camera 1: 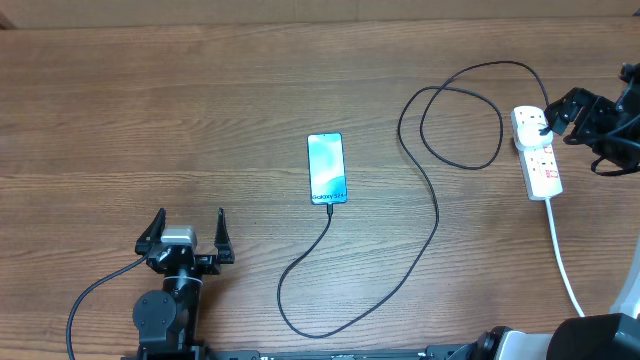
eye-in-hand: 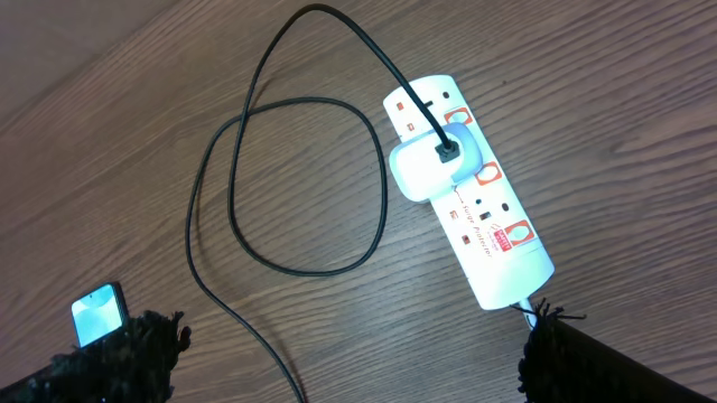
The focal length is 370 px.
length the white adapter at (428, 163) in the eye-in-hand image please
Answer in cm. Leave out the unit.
6.7
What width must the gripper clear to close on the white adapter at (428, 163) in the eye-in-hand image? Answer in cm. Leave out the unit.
4.7
